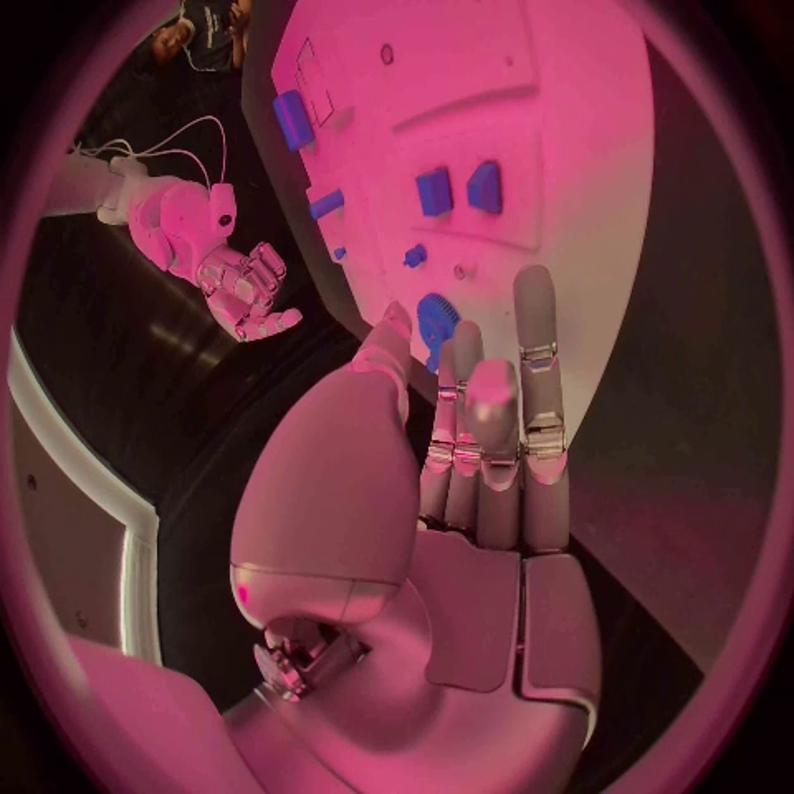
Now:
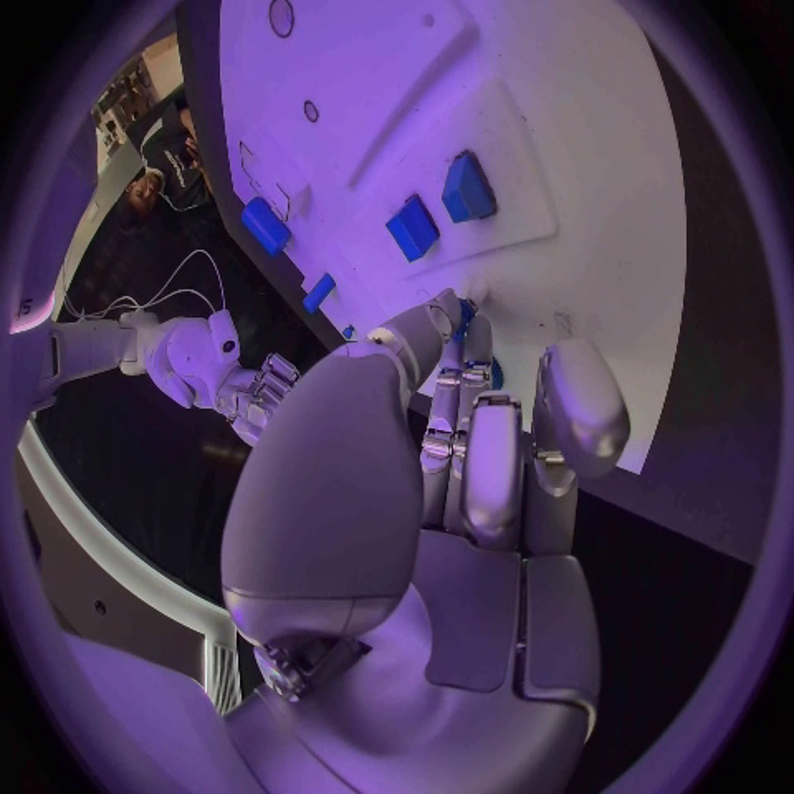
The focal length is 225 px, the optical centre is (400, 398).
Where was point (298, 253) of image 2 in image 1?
[316, 160]
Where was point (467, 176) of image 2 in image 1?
[490, 178]
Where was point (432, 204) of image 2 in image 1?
[456, 182]
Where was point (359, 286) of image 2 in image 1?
[366, 215]
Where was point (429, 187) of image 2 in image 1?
[458, 169]
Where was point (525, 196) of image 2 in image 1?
[525, 213]
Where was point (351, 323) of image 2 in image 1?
[344, 245]
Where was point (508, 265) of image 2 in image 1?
[496, 256]
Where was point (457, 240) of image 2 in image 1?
[465, 219]
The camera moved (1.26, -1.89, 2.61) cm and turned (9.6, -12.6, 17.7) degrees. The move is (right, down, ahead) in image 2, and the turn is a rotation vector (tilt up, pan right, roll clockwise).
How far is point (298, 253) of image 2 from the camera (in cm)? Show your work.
Same point in image 1: (316, 160)
Lens distortion: too large to triangulate
Depth by eye ≈ 25.6 cm
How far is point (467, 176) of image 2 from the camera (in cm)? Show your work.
Same point in image 1: (490, 178)
Lens distortion: too large to triangulate
Depth by eye ≈ 6.6 cm
